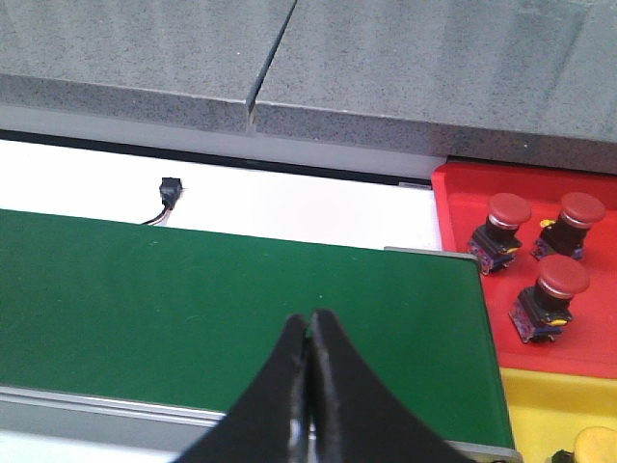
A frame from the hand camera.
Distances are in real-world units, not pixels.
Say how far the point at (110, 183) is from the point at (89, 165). The vector from the point at (110, 183) to the point at (89, 165) has a length of 4.5 cm.
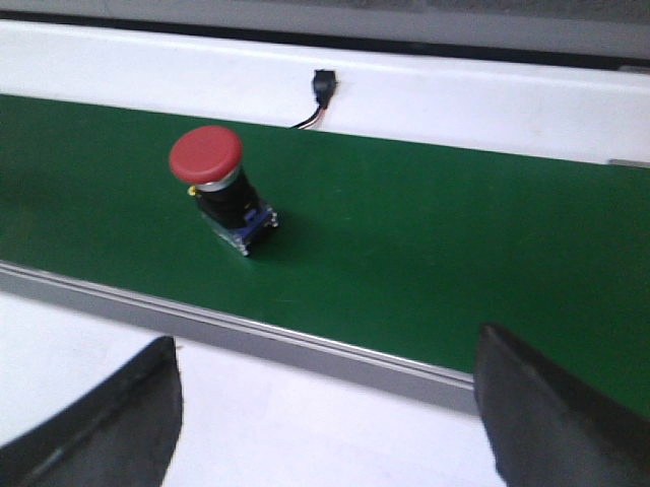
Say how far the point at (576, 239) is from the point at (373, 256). The vector from the point at (576, 239) to the point at (373, 256) has a length of 11.2 cm.
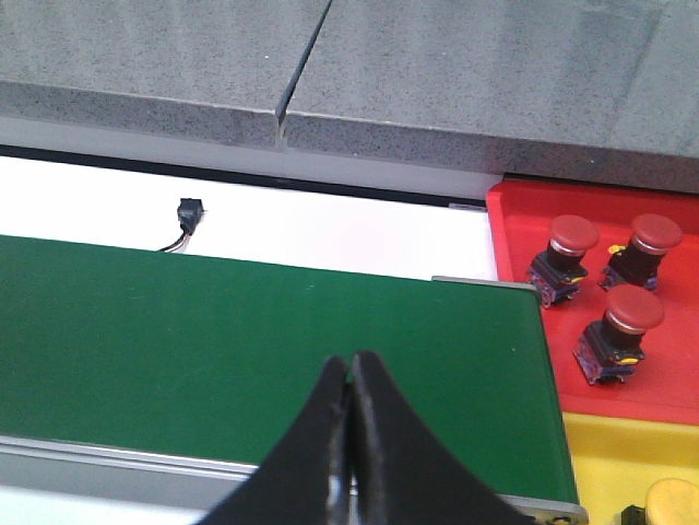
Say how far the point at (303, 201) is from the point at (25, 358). The vector from the point at (303, 201) to the point at (25, 358) has a length of 29.6 cm.
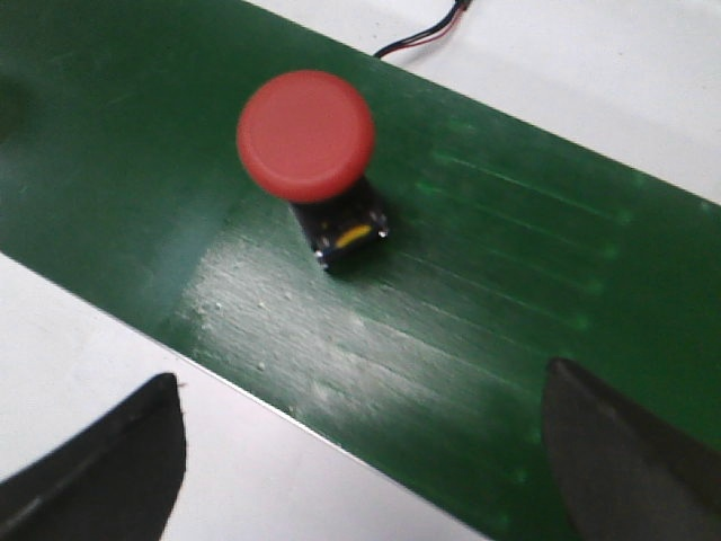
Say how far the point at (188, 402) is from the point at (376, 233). The vector from the point at (188, 402) to the point at (376, 233) has a length of 13.9 cm.
